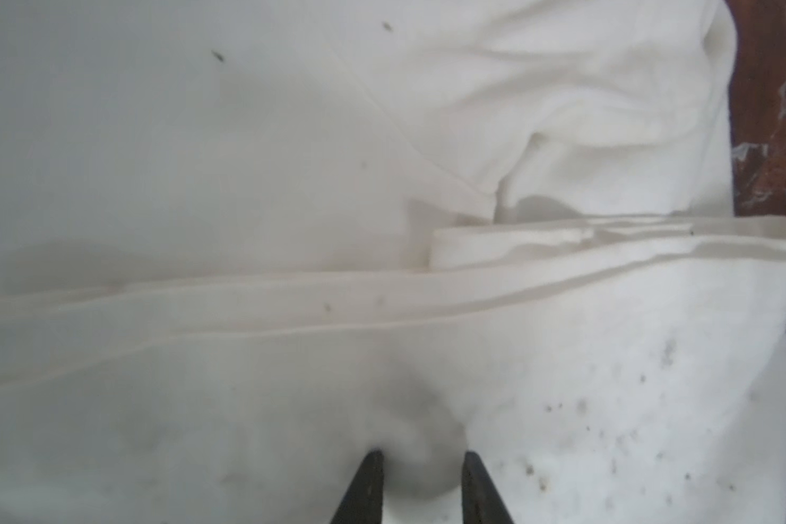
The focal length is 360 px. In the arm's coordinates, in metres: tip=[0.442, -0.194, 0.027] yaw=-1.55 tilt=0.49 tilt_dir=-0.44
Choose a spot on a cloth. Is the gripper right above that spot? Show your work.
Cloth: pixel (227, 150)
Where the gripper would land: (417, 475)
Gap right in the image ≈ -0.044 m
Gap up in the image ≈ 0.077 m
Image right, in the arm's axes = (cos(yaw), sin(yaw)) = (cos(-1.55), sin(-1.55)) = (0.021, -1.000)
Image up, in the arm's axes = (-sin(yaw), cos(yaw)) = (1.000, 0.021)
Move = gap right × image right + gap up × image up = -0.044 × (0.021, -1.000) + 0.077 × (1.000, 0.021) = (0.076, 0.046) m
Goal = tip + move = (0.442, -0.194) + (0.076, 0.046) = (0.518, -0.148) m
Length of the move = √(0.076² + 0.046²) = 0.089 m
Lined up (within 0.02 m)? 0.089 ≥ 0.02, so no
